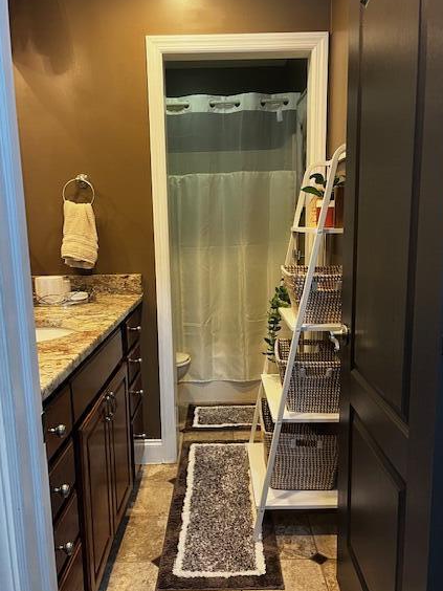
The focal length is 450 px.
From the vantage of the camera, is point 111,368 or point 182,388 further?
point 182,388

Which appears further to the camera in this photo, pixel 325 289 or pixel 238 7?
pixel 238 7

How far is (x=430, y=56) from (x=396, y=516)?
97cm

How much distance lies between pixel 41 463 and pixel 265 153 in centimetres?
266

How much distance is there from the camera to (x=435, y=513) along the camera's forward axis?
0.84 metres

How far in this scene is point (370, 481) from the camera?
1232 mm

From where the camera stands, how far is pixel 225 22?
225cm

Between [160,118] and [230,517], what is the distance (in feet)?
6.38

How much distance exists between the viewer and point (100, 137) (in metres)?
2.32

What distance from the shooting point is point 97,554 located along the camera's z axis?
1.49 m

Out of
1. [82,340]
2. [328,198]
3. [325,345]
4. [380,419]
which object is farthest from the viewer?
[325,345]

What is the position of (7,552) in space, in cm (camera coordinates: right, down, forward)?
(-35, 42, 73)

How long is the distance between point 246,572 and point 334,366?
873 mm

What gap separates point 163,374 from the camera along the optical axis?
2474 millimetres

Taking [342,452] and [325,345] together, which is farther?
[325,345]

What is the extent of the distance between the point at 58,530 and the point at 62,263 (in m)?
1.54

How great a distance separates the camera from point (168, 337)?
8.07 feet

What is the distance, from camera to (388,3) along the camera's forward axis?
108cm

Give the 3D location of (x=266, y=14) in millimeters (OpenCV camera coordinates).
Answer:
(220, -1374, 2245)

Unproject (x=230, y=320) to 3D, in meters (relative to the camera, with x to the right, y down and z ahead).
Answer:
(0.07, 0.18, 3.25)

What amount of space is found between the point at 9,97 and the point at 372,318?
0.96m

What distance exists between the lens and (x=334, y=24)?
217 cm

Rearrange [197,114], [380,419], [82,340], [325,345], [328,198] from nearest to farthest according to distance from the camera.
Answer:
[380,419] → [82,340] → [328,198] → [325,345] → [197,114]
